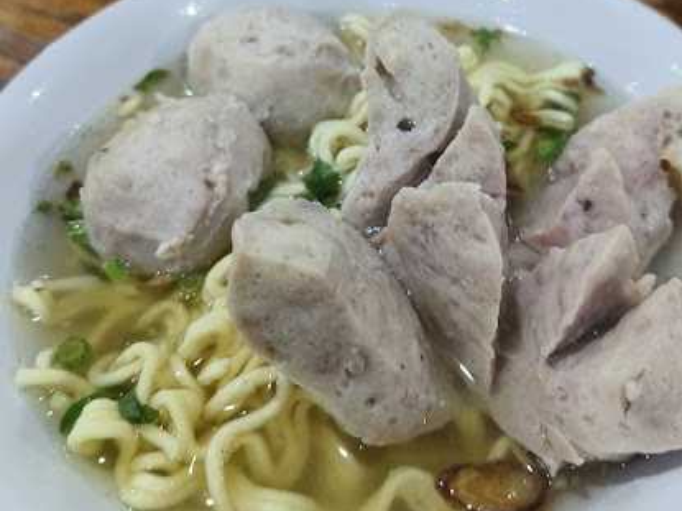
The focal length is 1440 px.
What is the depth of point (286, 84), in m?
0.375
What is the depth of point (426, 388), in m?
0.313
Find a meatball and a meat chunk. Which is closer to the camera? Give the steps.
Meatball: pixel (175, 183), depth ≈ 34.0 cm
Meat chunk: pixel (646, 378), depth ≈ 29.1 cm
Comparison: 29.1 < 34.0
Closer: meat chunk
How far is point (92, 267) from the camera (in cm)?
35.3
